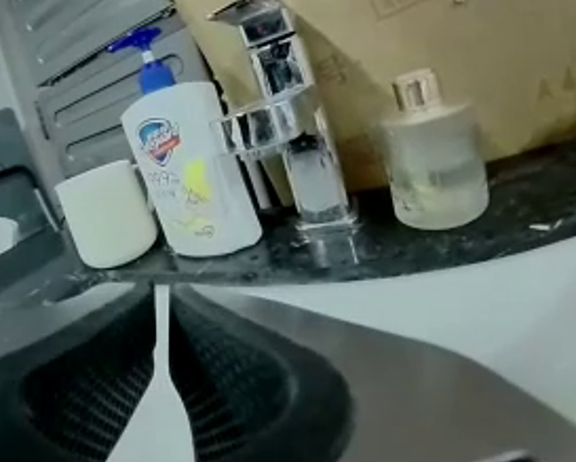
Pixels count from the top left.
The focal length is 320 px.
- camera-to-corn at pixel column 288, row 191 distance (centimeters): Not in this picture
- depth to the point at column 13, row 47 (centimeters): 157
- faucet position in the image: column 275, row 110
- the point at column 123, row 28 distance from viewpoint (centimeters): 49
